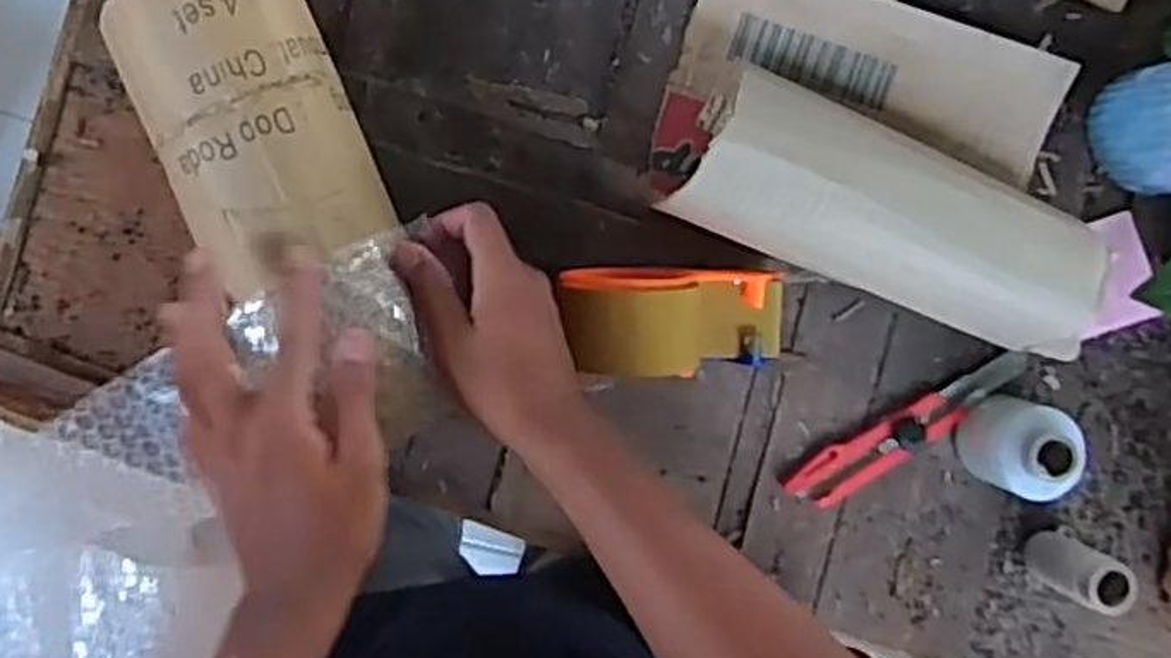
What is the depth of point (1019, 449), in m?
0.644
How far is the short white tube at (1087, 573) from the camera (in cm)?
67.6
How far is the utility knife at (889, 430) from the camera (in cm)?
68.7
